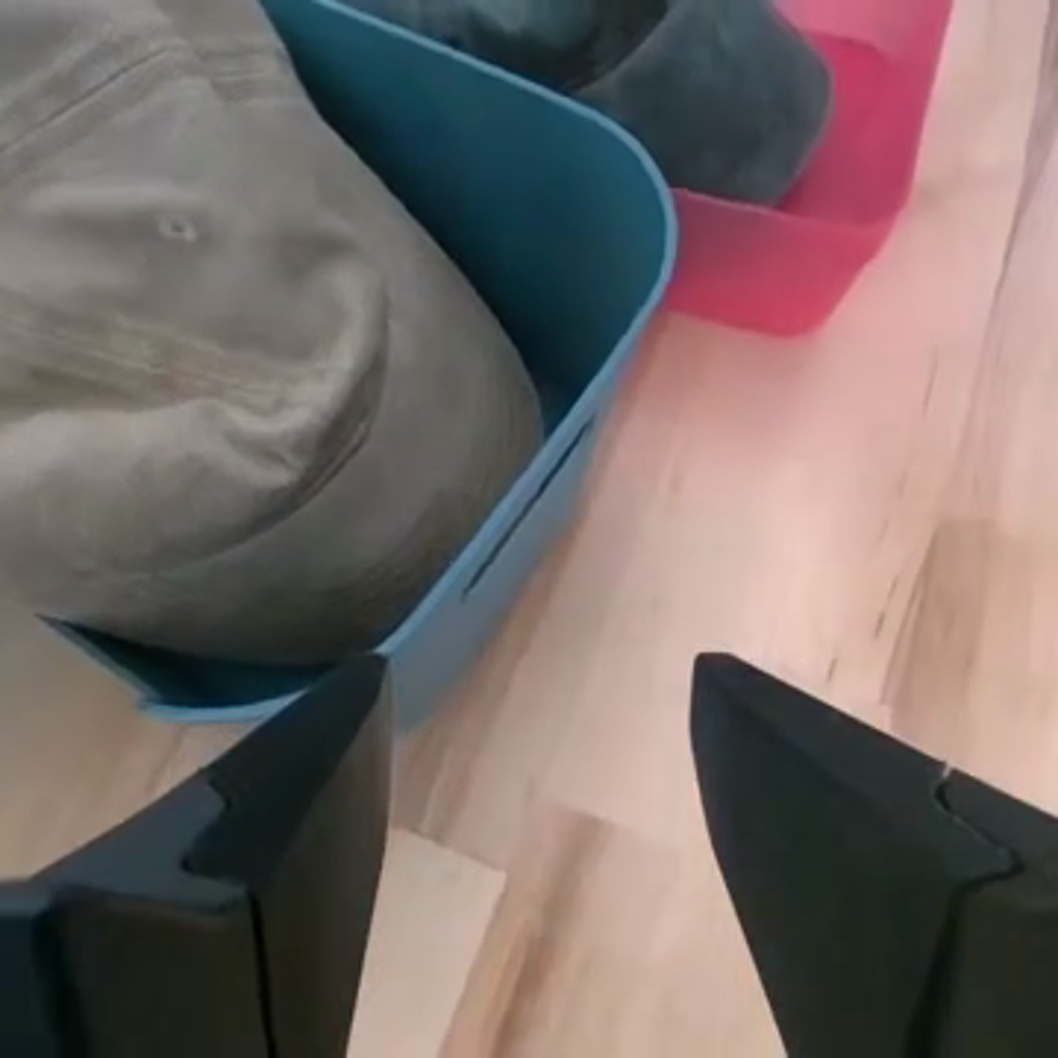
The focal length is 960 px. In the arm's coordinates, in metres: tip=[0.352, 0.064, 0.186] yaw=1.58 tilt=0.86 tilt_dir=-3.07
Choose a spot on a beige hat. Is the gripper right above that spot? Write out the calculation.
Beige hat: pixel (136, 398)
Spot straight below the gripper: (548, 922)
Gap right in the picture ~ -0.090 m
Gap up in the picture ~ 0.098 m
Picture right, in the arm's axes = (cos(yaw), sin(yaw)) = (cos(1.58), sin(1.58)) = (-0.009, 1.000)
Picture up, in the arm's axes = (-sin(yaw), cos(yaw)) = (-1.000, -0.009)
Move = gap right * picture right + gap up * picture up = -0.090 * (-0.009, 1.000) + 0.098 * (-1.000, -0.009) = (-0.097, -0.091) m
Target = tip + move = (0.352, 0.064) + (-0.097, -0.091) = (0.255, -0.027) m
Length of the move = sqrt((-0.097)**2 + (-0.091)**2) = 0.133 m
Lined up (within 0.02 m)? 0.133 >= 0.02, so no
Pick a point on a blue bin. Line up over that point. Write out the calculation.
Blue bin: pixel (527, 180)
Spot straight below the gripper: (548, 922)
Gap right in the picture ~ 0.002 m
Gap up in the picture ~ 0.187 m
Picture right, in the arm's axes = (cos(yaw), sin(yaw)) = (cos(1.58), sin(1.58)) = (-0.009, 1.000)
Picture up, in the arm's axes = (-sin(yaw), cos(yaw)) = (-1.000, -0.009)
Move = gap right * picture right + gap up * picture up = 0.002 * (-0.009, 1.000) + 0.187 * (-1.000, -0.009) = (-0.187, 0.000) m
Target = tip + move = (0.352, 0.064) + (-0.187, 0.000) = (0.165, 0.064) m
Length of the move = sqrt((-0.187)**2 + 0.000**2) = 0.187 m
Already lined up (within 0.02 m)? 0.187 >= 0.02, so no
